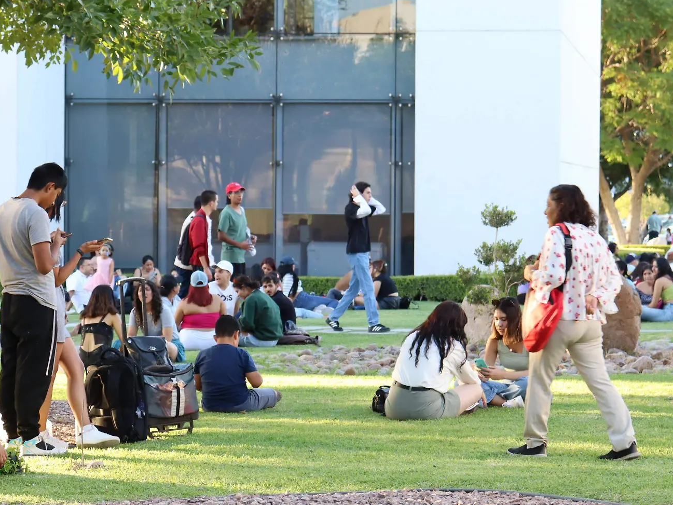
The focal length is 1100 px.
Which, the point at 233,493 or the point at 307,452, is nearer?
the point at 233,493

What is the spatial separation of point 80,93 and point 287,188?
5.17 meters

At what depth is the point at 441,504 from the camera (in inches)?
228

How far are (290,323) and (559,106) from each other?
10.5 metres

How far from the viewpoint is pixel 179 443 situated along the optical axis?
7.70 m

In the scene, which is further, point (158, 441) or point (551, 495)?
point (158, 441)

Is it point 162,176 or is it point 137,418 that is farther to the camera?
point 162,176

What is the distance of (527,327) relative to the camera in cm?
682

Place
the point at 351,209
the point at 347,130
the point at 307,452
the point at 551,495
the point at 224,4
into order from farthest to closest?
1. the point at 347,130
2. the point at 351,209
3. the point at 224,4
4. the point at 307,452
5. the point at 551,495

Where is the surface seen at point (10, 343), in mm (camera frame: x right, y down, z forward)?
(-2038, 567, 6931)

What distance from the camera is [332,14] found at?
2393 cm

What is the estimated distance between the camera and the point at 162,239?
2468 centimetres

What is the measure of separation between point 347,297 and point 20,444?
894cm

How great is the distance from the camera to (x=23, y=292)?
265 inches

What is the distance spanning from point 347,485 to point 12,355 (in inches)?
90.4

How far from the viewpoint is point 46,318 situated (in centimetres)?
679

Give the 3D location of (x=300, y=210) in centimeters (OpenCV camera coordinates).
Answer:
(-80, -91, 2424)

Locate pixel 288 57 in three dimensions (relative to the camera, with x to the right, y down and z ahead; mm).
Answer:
(-1038, -4235, 24011)

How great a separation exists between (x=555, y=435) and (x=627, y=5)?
106ft

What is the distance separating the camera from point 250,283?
13.9 meters

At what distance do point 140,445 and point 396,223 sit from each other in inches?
657

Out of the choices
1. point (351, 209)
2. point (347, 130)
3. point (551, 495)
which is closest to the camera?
point (551, 495)

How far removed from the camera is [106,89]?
24.7m
